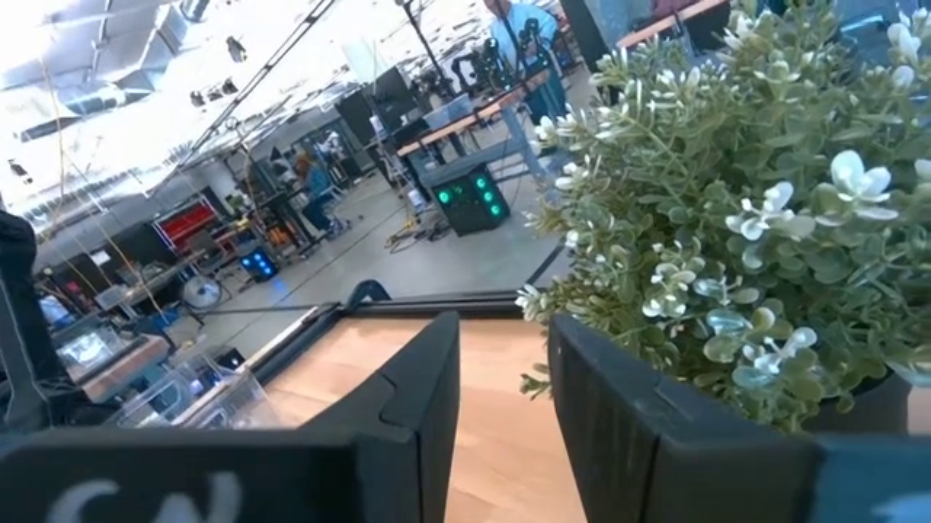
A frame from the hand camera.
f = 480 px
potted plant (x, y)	728,218
